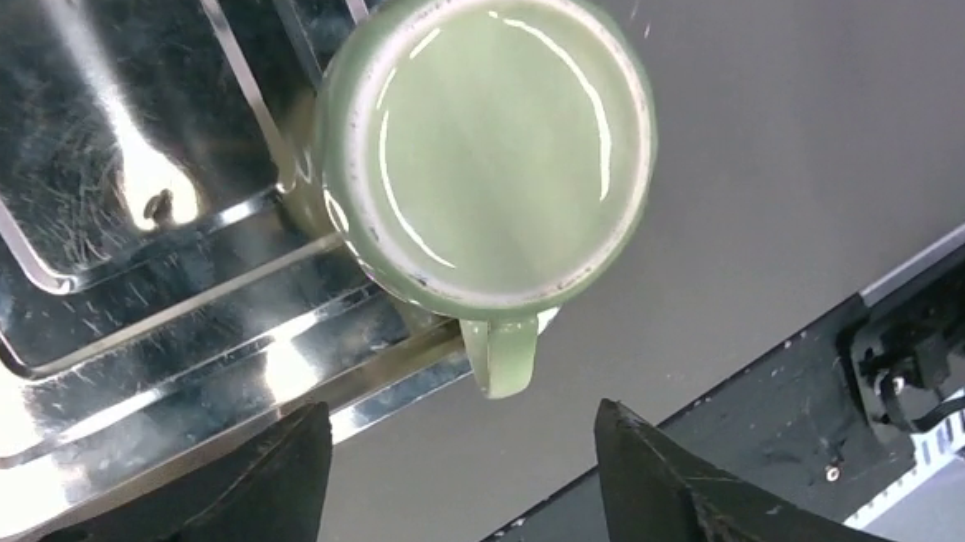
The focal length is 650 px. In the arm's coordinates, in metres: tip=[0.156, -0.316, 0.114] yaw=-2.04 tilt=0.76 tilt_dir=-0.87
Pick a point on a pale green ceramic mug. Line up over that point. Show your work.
Pale green ceramic mug: at (486, 133)
Spot straight below the gripper: (370, 342)
Gap right in the image ≈ 0.008 m
Gap up in the image ≈ 0.064 m
Image right, in the arm's axes = (cos(yaw), sin(yaw)) = (cos(-2.04), sin(-2.04)) = (-0.452, -0.892)
Image up, in the arm's axes = (-sin(yaw), cos(yaw)) = (0.892, -0.452)
Move = gap right × image right + gap up × image up = 0.008 × (-0.452, -0.892) + 0.064 × (0.892, -0.452) = (0.053, -0.036) m
New position = tip + move = (0.156, -0.316) + (0.053, -0.036) = (0.209, -0.352) m
Distance to move = √(0.053² + (-0.036)²) = 0.064 m
Lined up already (within 0.02 m)? 0.064 ≥ 0.02, so no
